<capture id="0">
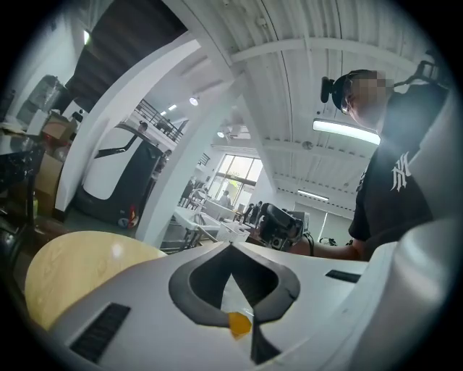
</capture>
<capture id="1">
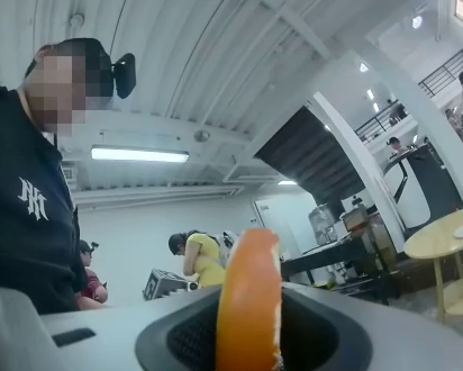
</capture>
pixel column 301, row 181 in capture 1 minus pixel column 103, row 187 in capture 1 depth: 0.76 m.
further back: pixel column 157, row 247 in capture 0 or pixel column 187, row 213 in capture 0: Pixel column 187, row 213 in capture 0.
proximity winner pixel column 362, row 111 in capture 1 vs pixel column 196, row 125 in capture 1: Pixel column 196, row 125 in capture 1.
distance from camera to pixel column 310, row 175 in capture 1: 3.25 m.
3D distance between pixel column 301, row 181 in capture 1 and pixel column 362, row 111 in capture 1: 5.07 m.
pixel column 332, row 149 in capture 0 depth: 1.68 m.
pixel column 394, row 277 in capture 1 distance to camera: 1.06 m.
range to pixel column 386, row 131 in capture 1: 4.41 m.
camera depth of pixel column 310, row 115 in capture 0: 1.36 m.
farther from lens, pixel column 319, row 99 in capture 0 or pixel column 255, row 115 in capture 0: Pixel column 255, row 115 in capture 0.
